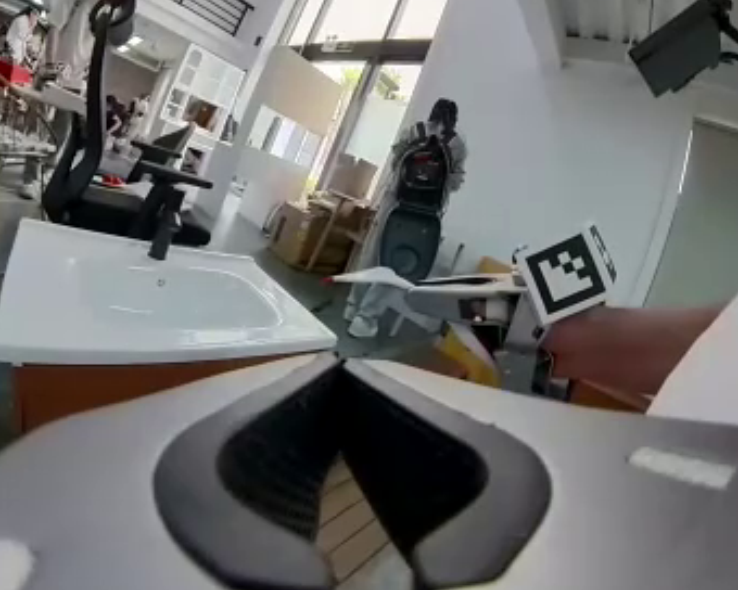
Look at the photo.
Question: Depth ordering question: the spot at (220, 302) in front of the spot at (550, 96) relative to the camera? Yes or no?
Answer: Yes

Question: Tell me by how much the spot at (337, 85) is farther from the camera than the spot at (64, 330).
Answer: 2.91 meters

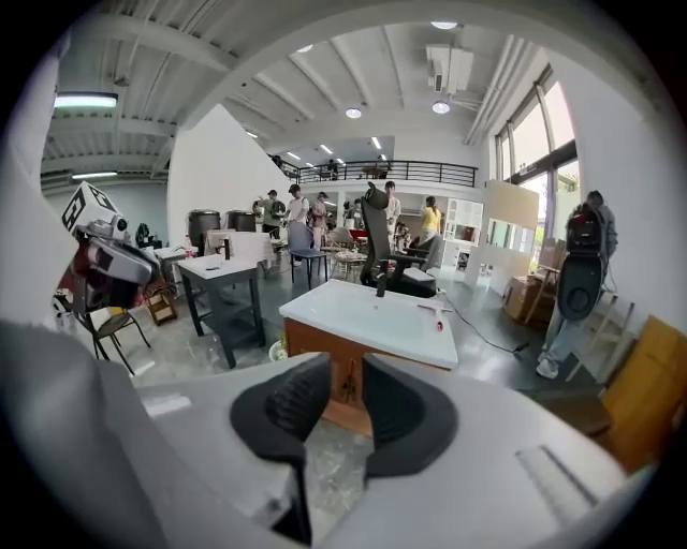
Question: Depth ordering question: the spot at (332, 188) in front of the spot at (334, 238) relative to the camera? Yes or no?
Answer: No

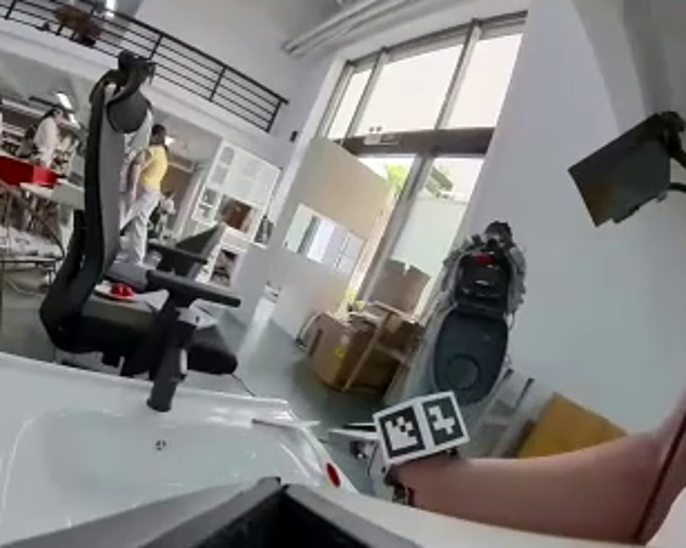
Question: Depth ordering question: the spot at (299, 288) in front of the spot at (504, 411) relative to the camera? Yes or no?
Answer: No

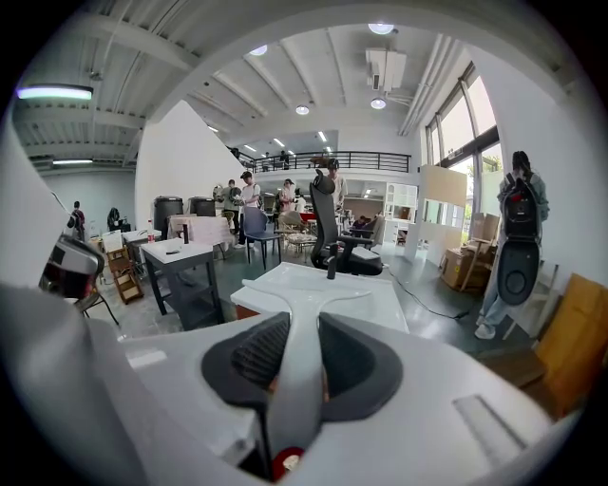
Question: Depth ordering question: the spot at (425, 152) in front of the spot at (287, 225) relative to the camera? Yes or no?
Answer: No

